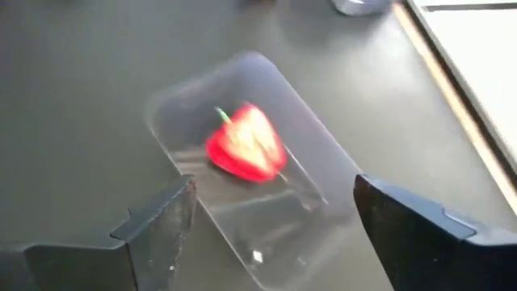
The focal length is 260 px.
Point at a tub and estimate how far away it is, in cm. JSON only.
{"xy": [314, 182], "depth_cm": 32.2}
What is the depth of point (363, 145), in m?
0.357
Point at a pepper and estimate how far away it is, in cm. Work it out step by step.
Position in the image: (245, 145)
Endpoints: (237, 176), (261, 110)
Span in pixels = sqrt((261 - 237)^2 + (176 - 110)^2) = 70 px
Real span ≈ 7.1 cm
Depth = focal length * real span / span in pixels = 260 * 7.1 / 70 = 26.4 cm
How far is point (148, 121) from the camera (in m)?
0.302
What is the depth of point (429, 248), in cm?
6.8
